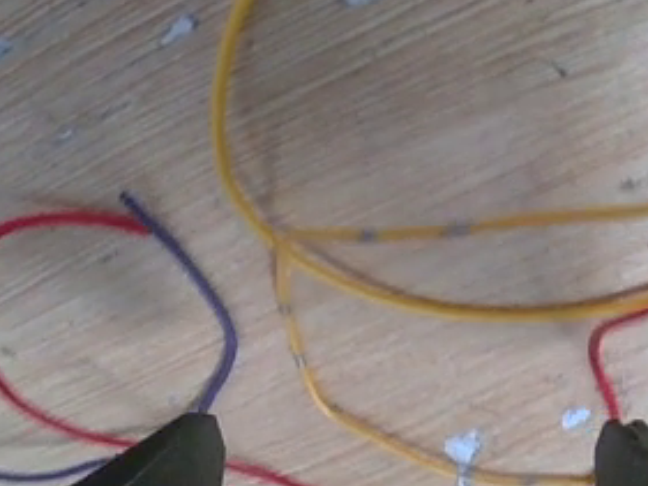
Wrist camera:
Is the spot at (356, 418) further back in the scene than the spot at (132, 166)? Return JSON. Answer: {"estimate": true}
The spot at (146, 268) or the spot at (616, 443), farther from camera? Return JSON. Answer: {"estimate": "spot at (146, 268)"}
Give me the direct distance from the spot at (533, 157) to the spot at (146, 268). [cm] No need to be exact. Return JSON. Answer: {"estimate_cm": 7}
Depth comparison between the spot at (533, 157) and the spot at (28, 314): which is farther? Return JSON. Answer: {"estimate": "spot at (28, 314)"}
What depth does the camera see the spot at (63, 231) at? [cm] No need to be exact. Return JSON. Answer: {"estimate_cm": 15}
